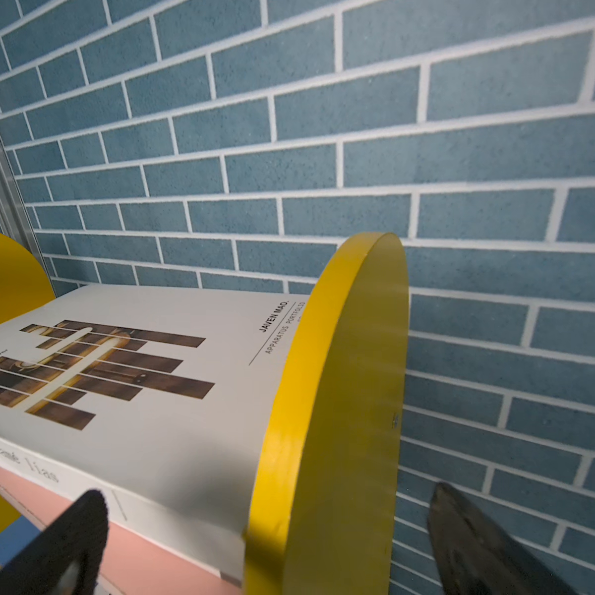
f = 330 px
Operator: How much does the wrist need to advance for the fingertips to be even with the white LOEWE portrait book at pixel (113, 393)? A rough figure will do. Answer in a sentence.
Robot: To be level with the white LOEWE portrait book at pixel (113, 393), the gripper must still advance 3 inches.
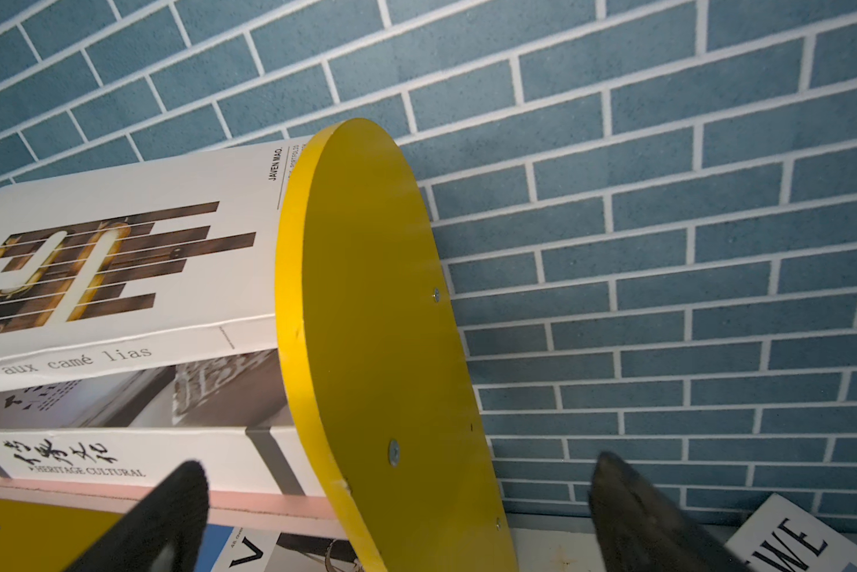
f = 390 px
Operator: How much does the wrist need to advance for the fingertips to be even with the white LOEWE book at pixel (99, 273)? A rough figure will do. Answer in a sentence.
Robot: To be level with the white LOEWE book at pixel (99, 273), the gripper must still advance 5 inches.
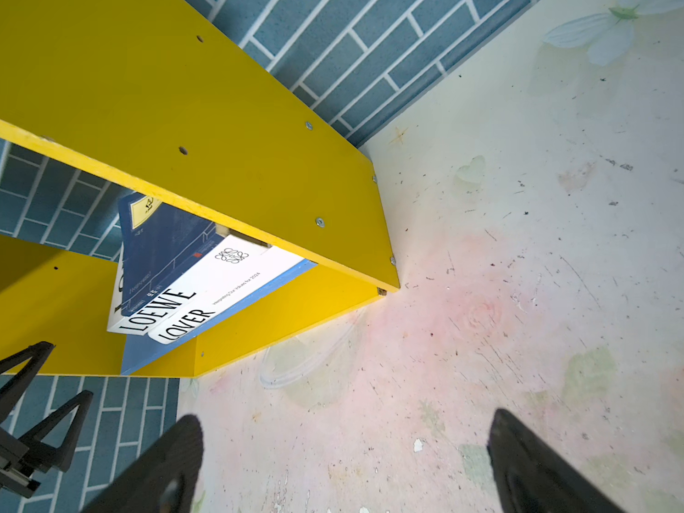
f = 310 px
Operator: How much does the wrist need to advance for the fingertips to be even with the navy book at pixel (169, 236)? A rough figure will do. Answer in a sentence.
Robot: To be level with the navy book at pixel (169, 236), the gripper must still advance 8 inches.
